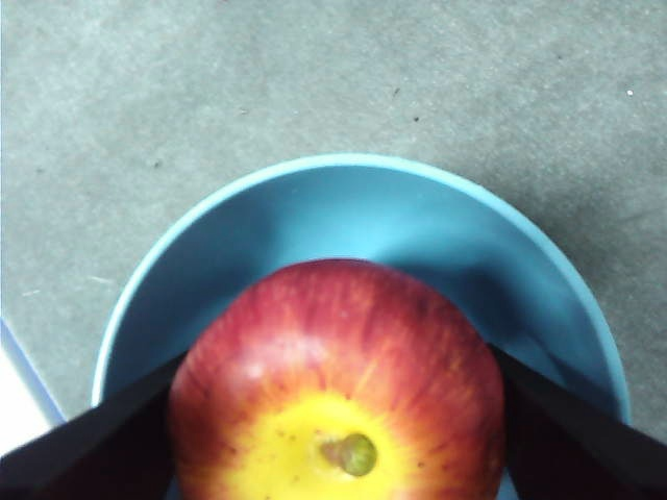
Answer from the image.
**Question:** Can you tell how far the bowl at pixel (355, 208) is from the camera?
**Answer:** Estimated at 12.9 centimetres.

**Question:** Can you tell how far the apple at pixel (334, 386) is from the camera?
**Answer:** Estimated at 7.8 centimetres.

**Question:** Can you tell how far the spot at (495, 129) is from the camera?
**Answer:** Estimated at 16.1 centimetres.

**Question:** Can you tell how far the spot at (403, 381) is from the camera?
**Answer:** Estimated at 7.8 centimetres.

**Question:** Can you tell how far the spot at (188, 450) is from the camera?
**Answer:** Estimated at 8.6 centimetres.

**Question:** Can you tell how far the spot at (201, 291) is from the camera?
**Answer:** Estimated at 13.2 centimetres.

